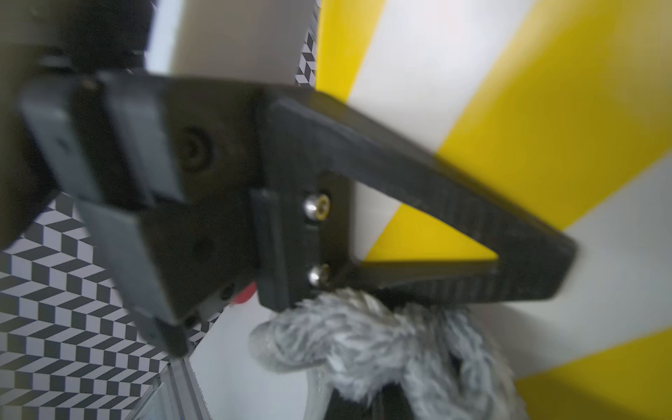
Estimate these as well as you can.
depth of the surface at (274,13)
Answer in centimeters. Maybe 7.1 cm.
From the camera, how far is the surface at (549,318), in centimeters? Somewhere near 6.5 cm.
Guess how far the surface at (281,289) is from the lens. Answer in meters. Estimated at 0.074 m.
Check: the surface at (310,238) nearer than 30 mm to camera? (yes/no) No.
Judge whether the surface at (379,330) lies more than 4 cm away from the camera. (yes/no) Yes.
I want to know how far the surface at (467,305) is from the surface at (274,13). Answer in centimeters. Estimated: 10.2 cm.
